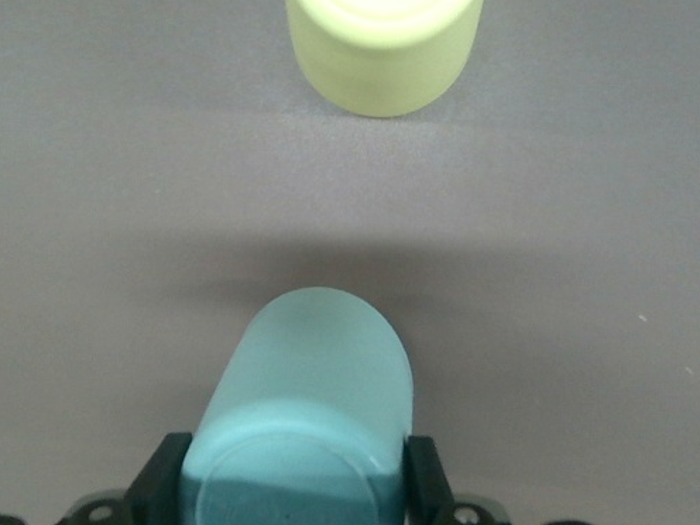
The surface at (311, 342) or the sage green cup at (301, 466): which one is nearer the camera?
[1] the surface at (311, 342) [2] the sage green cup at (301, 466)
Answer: [2]
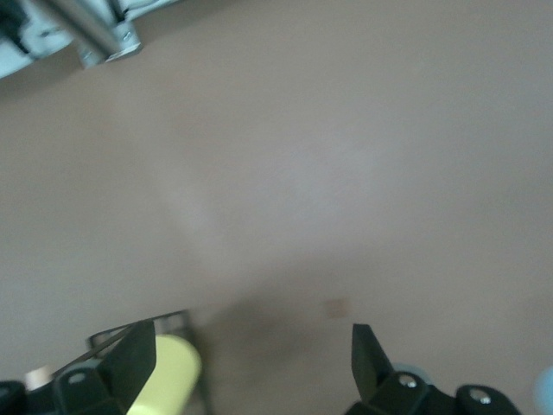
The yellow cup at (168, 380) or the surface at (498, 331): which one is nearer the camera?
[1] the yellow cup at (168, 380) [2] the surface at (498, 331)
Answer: [1]
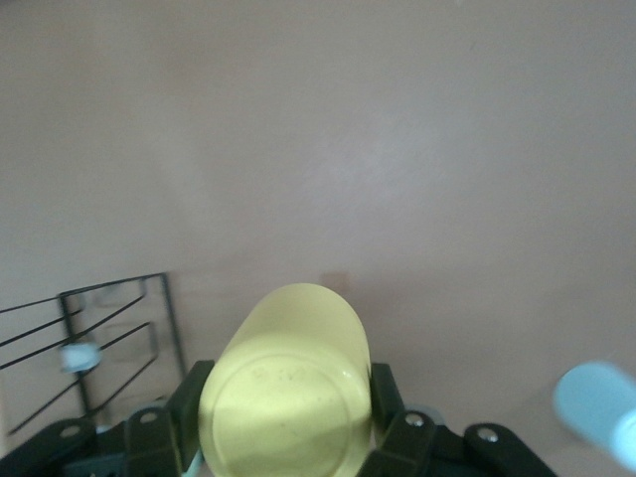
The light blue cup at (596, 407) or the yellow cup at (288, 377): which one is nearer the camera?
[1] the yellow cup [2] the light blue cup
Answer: [1]
